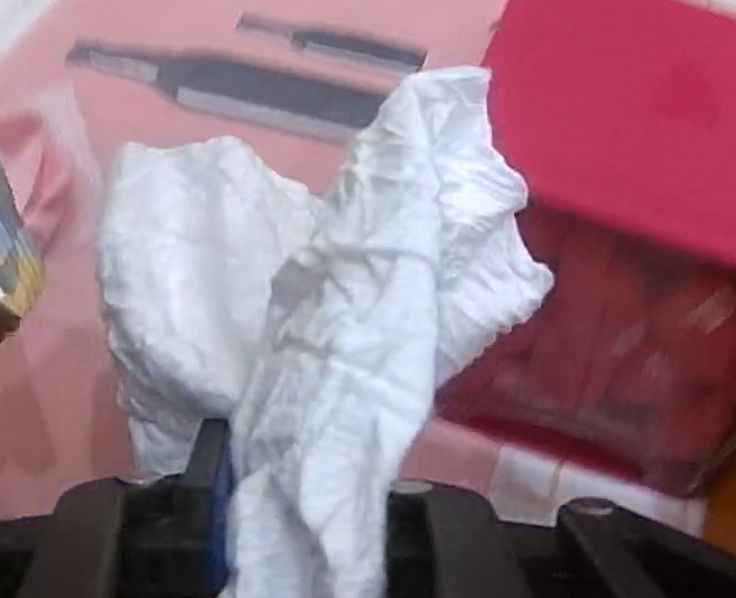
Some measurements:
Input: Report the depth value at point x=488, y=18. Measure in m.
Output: 0.437 m
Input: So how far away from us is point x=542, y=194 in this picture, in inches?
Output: 7.8 in
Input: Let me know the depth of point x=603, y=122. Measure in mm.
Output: 215 mm
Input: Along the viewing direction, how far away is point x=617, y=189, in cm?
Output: 20.1 cm
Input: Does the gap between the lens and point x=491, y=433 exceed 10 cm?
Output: yes
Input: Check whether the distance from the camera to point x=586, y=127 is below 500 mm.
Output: yes
